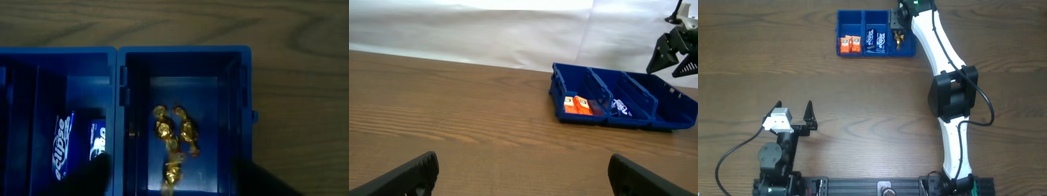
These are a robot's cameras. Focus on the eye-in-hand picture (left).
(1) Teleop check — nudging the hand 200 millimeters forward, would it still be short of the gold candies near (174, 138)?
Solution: no
